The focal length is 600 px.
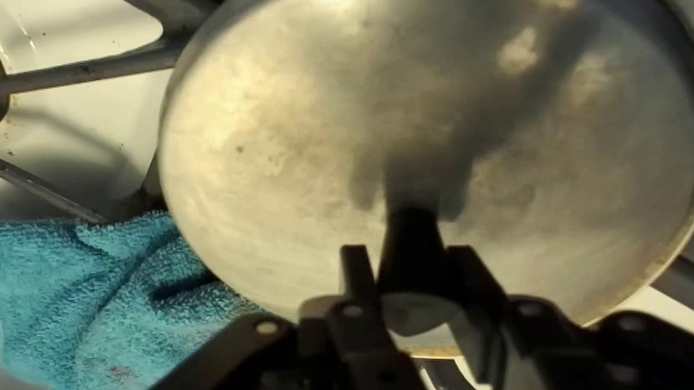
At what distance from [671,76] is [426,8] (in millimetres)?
58

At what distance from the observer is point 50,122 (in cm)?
30.0

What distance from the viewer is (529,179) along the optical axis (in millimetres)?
161

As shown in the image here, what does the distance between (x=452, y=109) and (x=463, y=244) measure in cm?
4.8

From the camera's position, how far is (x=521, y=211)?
169 millimetres

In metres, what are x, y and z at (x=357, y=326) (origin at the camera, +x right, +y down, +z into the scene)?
(0.002, 0.027, 0.121)

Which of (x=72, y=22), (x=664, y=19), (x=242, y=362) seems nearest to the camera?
(x=242, y=362)

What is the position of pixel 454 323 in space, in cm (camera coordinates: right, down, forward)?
(2.7, 3.3, 15.5)

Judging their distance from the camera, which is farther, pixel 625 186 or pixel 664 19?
pixel 625 186

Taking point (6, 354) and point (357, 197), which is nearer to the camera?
point (357, 197)

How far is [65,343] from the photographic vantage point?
281 mm

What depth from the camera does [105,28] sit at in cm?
26.9

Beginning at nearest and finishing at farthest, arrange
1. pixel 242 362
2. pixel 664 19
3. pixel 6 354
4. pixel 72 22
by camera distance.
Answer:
pixel 242 362, pixel 664 19, pixel 72 22, pixel 6 354

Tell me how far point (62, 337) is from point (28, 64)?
0.134 meters

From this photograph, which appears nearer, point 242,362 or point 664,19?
point 242,362

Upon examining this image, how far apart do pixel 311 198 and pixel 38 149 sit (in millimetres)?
211

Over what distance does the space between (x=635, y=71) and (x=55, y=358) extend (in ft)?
0.902

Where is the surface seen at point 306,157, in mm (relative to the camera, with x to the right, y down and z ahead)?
(-11, -10, 160)

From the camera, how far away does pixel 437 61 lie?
0.457 ft

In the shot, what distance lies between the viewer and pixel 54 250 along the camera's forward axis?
0.263 metres

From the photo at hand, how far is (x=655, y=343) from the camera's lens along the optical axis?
0.117m

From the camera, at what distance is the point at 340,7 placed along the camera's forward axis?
0.132 metres
